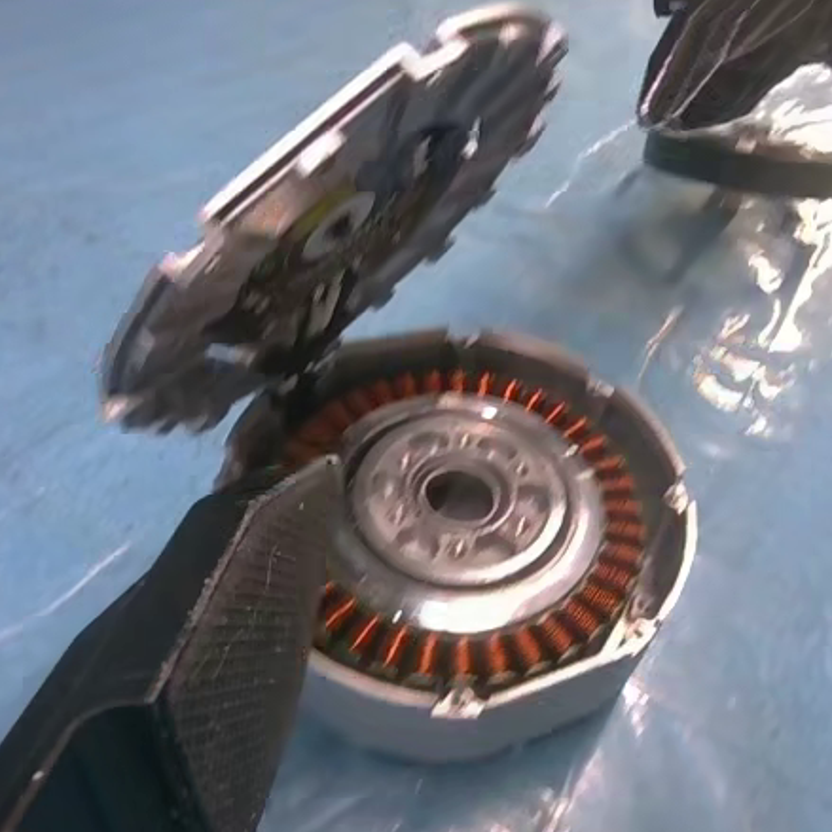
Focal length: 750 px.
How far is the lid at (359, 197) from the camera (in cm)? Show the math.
Real size ≈ 8.6 cm
Endpoints: (107, 415), (558, 26)
Size in the image = sqrt((558 - 107)^2 + (415 - 26)^2) = 596 px
Distance = focal length * real size / size in the image = 750 * 8.6 / 596 = 10.8 cm
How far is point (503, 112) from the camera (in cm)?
12.6
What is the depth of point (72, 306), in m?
0.218
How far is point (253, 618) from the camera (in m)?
0.074
